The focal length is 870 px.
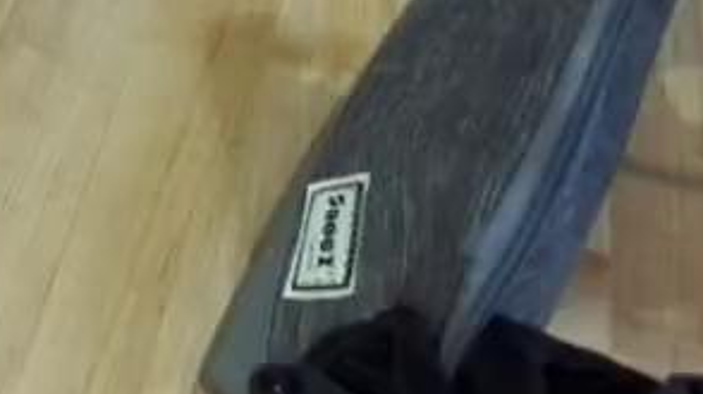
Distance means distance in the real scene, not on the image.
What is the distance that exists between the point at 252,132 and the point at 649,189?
0.504 ft

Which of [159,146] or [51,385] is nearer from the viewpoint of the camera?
[51,385]

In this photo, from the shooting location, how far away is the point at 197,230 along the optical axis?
0.28m

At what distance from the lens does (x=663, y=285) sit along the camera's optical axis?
0.33 metres

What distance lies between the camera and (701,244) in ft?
1.12

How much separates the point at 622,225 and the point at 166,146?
0.553ft

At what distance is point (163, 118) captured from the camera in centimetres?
29.4

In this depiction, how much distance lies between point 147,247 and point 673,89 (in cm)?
23.3

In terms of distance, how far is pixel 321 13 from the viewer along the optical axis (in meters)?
0.34

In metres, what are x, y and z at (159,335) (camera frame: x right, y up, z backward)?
(-0.057, -0.041, -0.253)

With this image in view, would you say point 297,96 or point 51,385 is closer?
point 51,385

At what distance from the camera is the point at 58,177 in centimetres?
26.9

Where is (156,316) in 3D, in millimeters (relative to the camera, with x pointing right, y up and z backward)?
(-59, -36, -256)

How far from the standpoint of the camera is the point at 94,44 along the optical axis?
301 mm

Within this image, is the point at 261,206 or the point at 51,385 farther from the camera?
the point at 261,206

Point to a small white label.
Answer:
(328,237)

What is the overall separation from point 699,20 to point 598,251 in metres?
0.14

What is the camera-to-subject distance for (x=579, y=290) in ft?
1.03
